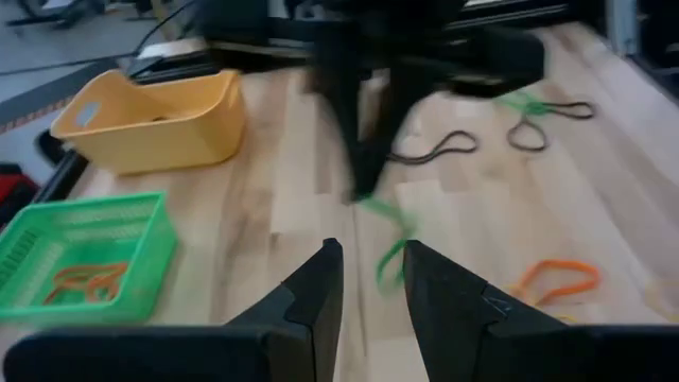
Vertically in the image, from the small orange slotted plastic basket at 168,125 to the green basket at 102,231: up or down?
Down
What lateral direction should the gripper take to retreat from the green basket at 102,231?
Right
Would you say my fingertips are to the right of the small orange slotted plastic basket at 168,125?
Yes
